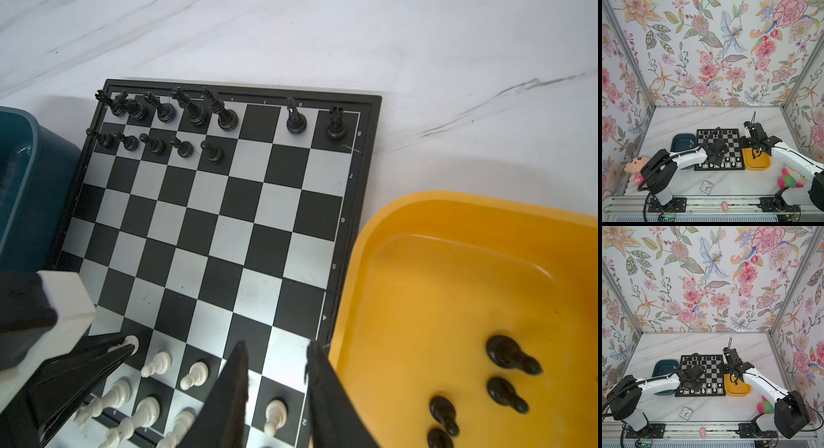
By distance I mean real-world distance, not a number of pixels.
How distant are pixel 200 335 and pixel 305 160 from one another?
0.168 meters

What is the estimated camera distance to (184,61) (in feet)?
0.937

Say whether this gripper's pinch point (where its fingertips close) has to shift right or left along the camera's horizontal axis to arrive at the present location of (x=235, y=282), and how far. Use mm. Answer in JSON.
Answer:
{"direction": "left", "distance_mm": 46}

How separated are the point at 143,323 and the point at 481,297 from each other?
0.919 feet

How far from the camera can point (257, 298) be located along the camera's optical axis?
0.210 metres

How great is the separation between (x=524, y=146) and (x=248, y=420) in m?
0.295

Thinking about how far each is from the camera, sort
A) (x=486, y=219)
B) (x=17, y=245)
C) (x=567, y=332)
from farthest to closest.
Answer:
(x=17, y=245), (x=567, y=332), (x=486, y=219)

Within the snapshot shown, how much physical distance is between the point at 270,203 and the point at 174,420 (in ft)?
0.601

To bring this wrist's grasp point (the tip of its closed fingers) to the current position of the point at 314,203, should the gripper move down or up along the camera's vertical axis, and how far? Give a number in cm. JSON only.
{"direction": "up", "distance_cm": 6.3}

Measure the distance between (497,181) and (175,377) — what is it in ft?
0.999

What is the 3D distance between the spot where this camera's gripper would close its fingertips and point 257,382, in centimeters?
12.9

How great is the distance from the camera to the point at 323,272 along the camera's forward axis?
20.5cm

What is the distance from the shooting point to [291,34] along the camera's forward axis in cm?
26.5

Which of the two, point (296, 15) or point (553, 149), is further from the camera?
point (296, 15)

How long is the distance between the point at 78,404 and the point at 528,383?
0.318 meters

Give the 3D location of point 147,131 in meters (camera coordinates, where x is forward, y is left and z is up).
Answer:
(0.255, 0.166, 0.095)

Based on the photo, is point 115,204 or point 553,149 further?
point 115,204

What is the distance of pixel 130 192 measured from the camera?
0.247 m

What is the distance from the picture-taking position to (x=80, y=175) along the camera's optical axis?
0.861ft

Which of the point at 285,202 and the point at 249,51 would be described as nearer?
the point at 285,202

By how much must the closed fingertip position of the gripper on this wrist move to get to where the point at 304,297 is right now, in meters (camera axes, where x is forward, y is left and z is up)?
(0.109, -0.014, -0.008)

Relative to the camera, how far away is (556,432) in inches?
7.27

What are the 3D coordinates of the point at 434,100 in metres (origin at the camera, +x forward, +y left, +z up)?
(0.230, -0.118, 0.103)

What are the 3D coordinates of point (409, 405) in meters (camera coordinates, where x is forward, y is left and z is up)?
(0.198, -0.079, -0.124)

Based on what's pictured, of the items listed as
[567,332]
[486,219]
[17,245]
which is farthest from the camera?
[17,245]

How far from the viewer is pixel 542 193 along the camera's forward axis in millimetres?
208

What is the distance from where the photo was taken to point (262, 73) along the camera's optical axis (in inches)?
10.42
